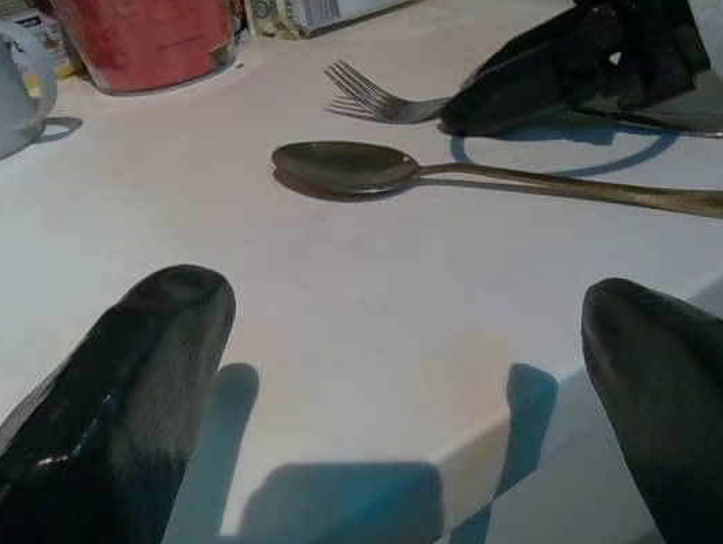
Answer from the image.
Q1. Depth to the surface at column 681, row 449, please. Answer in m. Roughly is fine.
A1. Around 0.07 m

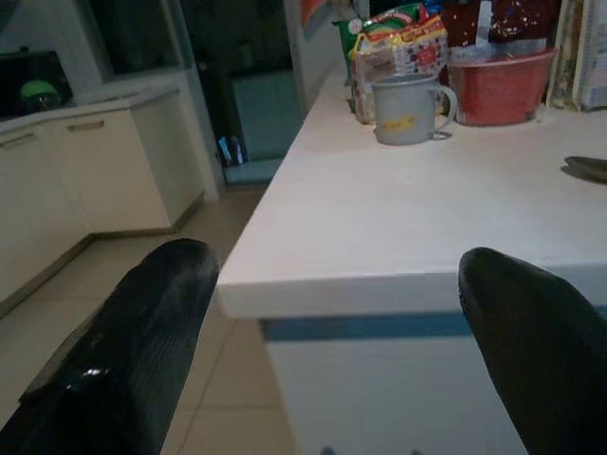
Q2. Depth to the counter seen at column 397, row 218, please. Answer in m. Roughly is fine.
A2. Around 0.33 m

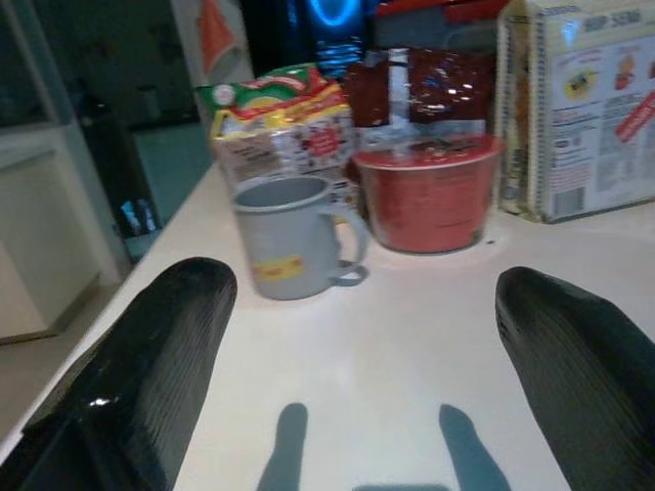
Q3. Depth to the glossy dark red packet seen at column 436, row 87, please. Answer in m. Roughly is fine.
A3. Around 0.41 m

